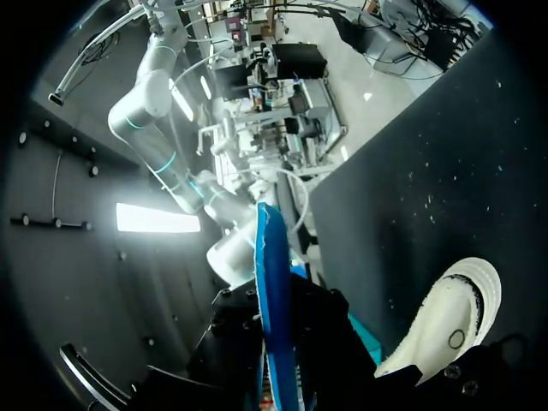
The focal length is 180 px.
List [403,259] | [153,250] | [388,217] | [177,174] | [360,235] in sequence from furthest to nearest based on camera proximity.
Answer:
[153,250] → [177,174] → [360,235] → [388,217] → [403,259]

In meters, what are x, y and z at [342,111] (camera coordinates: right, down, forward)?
(0.622, -0.980, 1.530)

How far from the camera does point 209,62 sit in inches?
140.39

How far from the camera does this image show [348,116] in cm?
145.3

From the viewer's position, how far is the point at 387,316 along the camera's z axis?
0.24 meters

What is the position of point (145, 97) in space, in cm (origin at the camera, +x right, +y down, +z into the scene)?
(-30.6, -26.1, 26.8)

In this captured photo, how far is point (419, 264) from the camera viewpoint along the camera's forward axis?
167 mm

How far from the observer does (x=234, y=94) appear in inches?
71.21

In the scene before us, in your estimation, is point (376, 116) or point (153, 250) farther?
point (153, 250)

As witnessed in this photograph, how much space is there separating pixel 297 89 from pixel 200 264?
4.37 metres

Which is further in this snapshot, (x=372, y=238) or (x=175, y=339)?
(x=175, y=339)

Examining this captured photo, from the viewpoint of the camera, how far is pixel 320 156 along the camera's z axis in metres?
2.31

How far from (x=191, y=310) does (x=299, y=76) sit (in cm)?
470.5

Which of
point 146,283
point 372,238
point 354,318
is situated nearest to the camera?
point 372,238

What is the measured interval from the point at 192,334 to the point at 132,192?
10.458 ft

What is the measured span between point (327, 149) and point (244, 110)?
9.925ft

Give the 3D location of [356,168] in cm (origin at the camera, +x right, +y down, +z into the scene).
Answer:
(13.9, -7.6, 30.0)

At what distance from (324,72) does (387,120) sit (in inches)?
45.18

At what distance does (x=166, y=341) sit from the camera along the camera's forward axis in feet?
7.09

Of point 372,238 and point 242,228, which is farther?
point 242,228

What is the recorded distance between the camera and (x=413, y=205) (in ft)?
0.56

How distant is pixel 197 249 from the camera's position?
4.22 metres

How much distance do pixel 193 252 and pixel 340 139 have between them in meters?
4.01
